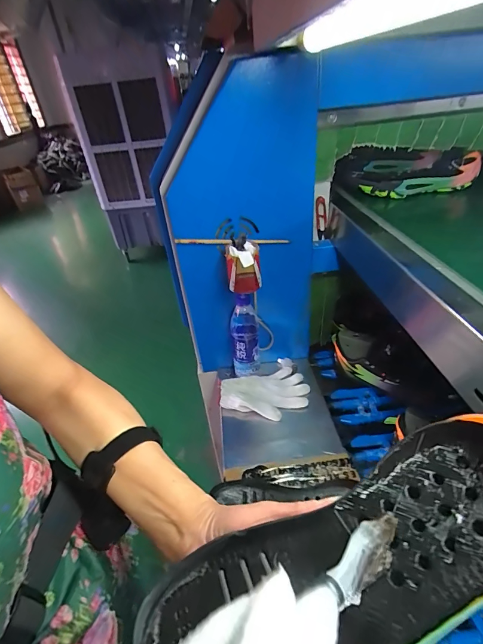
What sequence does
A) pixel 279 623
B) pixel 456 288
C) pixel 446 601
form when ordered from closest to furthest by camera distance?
pixel 279 623 < pixel 446 601 < pixel 456 288

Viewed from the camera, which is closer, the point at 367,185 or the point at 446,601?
the point at 446,601

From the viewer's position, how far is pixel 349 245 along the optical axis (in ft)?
2.072

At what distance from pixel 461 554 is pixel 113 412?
304 mm

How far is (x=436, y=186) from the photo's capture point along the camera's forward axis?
682 mm

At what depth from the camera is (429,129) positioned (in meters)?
0.648

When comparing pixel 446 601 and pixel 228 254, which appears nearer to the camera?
pixel 446 601

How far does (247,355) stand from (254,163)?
417 millimetres

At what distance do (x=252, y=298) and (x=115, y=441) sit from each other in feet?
1.558

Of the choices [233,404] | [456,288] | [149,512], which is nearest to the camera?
[149,512]

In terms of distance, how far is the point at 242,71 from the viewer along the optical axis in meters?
0.548

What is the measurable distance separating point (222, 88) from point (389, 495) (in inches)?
25.53

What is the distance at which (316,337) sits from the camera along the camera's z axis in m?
0.954

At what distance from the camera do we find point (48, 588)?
0.287 m

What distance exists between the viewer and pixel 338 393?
2.657 feet

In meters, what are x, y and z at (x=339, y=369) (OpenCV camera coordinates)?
(0.250, 0.122, 0.875)

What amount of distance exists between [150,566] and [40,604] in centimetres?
20.6

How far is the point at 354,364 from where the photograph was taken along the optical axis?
80.4 cm

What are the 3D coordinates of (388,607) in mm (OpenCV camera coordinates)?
(82, 159, 190)

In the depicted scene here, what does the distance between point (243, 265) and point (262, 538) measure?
1.520 feet

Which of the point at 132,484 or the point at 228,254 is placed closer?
the point at 132,484

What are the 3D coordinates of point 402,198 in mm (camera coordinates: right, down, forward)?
(323, -247, 684)

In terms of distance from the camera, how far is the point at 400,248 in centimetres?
51.5
